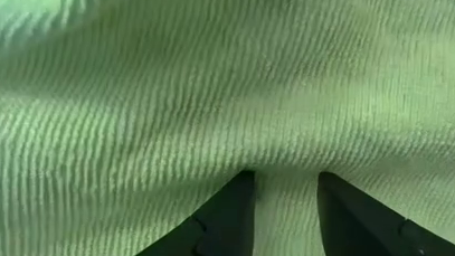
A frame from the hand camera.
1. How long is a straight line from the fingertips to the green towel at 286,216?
Around 12 millimeters, I'd say.
